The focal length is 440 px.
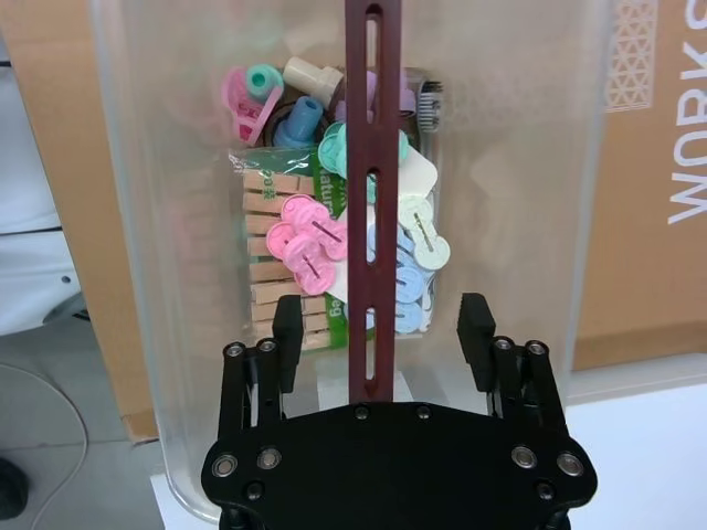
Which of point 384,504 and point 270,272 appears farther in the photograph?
point 270,272

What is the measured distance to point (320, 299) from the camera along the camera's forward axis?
0.299 metres

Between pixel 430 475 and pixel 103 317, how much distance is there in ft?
1.029

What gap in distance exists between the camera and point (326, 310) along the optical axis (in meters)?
0.303

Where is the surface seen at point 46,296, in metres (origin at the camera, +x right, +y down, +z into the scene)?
(-0.407, 0.042, 0.575)

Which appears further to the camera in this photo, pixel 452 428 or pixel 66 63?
pixel 66 63

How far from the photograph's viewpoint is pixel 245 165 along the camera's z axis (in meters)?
0.274

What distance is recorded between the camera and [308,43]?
287 mm

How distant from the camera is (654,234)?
1.164ft

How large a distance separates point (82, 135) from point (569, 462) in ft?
1.110

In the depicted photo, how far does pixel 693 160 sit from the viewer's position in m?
0.341

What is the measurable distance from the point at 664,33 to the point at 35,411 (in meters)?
1.148

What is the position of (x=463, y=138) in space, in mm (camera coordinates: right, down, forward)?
(80, -91, 309)

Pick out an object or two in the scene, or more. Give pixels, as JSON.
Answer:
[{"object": "bar", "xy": [370, 133]}]

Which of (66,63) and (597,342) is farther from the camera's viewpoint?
(597,342)

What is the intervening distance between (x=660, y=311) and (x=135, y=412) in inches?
18.04

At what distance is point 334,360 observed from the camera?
0.323 meters

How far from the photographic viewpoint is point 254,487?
105 millimetres
